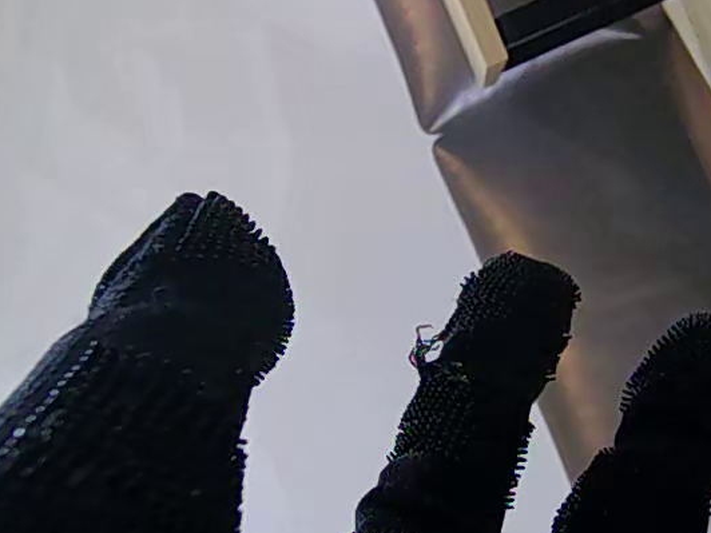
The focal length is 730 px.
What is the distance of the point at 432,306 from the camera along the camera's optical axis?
1.756ft

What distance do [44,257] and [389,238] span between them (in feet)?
0.896

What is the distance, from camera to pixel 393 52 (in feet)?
1.943

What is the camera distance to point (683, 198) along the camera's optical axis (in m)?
0.494

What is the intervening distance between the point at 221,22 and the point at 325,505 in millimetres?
397

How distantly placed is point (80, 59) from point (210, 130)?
12.5 cm

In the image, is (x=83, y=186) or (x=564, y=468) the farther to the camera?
(x=83, y=186)

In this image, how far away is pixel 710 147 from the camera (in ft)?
1.609

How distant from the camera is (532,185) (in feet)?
1.746

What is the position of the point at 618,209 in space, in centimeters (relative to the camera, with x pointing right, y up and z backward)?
(19.1, 4.2, -50.7)

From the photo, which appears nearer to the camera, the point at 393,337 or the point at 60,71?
the point at 393,337

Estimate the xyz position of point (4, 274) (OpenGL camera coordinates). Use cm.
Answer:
(-26.5, -0.7, -63.6)

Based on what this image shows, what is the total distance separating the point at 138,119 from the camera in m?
0.638

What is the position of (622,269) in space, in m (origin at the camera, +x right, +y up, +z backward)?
(0.190, -0.002, -0.498)

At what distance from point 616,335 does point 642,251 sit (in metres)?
0.064

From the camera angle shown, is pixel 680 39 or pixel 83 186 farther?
pixel 83 186

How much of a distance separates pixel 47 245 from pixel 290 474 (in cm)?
27.0

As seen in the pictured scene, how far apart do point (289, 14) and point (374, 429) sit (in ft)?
1.135

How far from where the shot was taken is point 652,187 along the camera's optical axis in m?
0.503

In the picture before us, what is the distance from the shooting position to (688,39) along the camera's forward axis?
501 mm

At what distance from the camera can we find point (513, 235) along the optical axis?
1.736 ft
